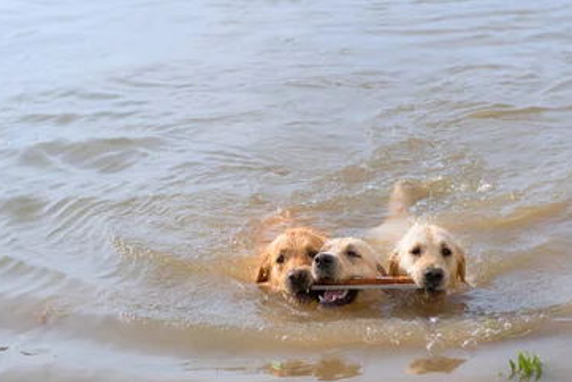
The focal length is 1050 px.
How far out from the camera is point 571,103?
10026 millimetres

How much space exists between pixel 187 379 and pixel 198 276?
6.38ft

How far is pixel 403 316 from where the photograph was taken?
6.34 m

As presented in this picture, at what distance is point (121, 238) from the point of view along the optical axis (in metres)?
7.70

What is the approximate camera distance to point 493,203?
829 centimetres

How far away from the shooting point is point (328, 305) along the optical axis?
6.64 m

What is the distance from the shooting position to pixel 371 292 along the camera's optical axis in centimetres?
677

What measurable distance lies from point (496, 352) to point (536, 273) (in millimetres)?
1644

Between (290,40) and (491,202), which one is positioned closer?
(491,202)

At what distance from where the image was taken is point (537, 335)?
574cm

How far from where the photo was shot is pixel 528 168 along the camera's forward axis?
8798mm

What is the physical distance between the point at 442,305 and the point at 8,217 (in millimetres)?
3374

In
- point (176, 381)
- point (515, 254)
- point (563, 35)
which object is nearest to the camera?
point (176, 381)

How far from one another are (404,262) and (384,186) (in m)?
2.08

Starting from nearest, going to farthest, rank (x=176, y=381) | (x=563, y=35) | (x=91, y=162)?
(x=176, y=381), (x=91, y=162), (x=563, y=35)

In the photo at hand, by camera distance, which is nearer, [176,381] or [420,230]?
[176,381]

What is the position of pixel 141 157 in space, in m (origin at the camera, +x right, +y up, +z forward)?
(-1.25, 0.29, 9.21)

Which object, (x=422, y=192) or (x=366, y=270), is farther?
(x=422, y=192)

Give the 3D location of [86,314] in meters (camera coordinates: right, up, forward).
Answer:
(-1.18, -0.73, 6.33)

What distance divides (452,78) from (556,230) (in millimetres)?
3512

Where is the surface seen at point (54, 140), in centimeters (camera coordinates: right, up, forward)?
(-205, 45, 949)

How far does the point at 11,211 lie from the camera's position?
8.06 metres

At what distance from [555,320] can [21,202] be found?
4.27 m
